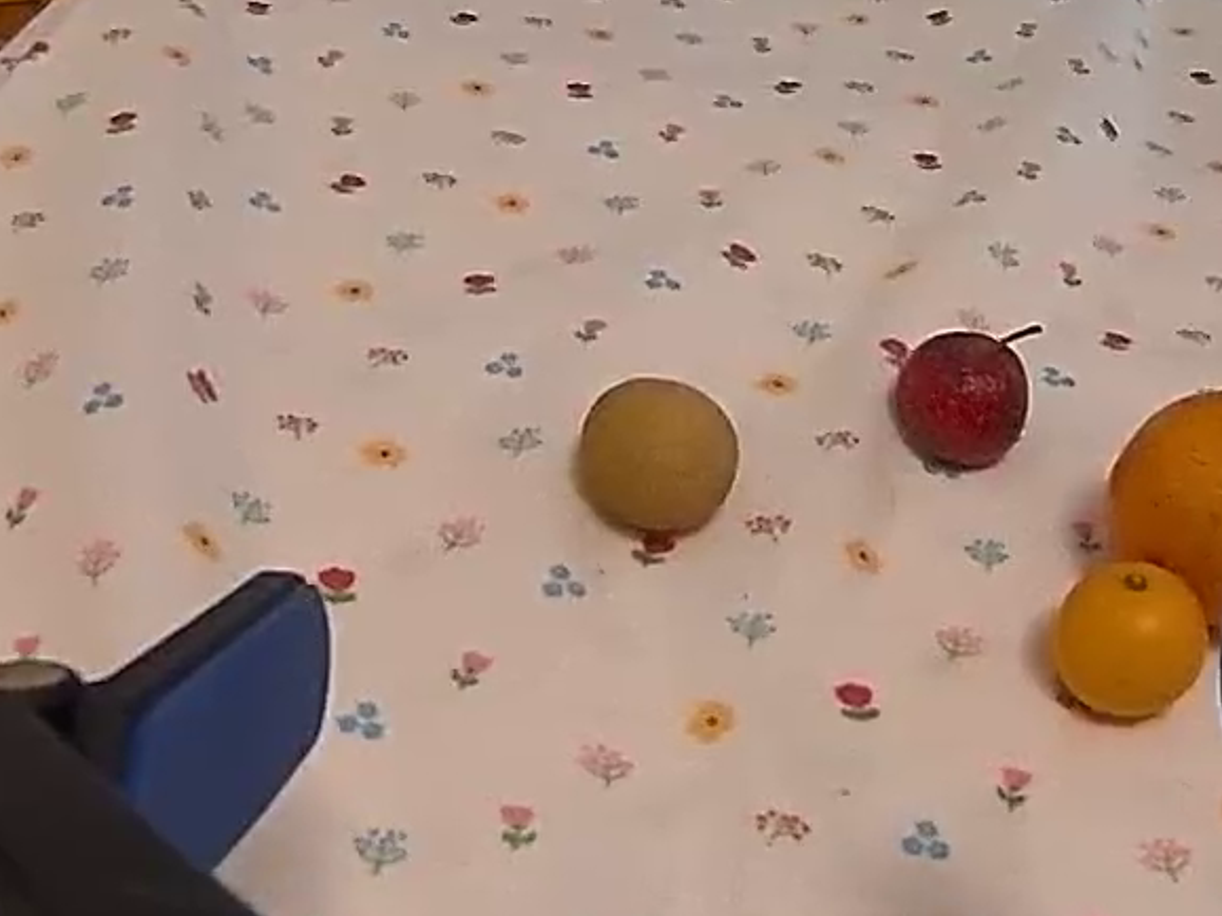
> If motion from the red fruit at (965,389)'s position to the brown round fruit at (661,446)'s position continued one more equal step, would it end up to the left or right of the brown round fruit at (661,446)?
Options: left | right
left
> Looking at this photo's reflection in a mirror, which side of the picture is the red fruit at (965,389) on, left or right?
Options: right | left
left
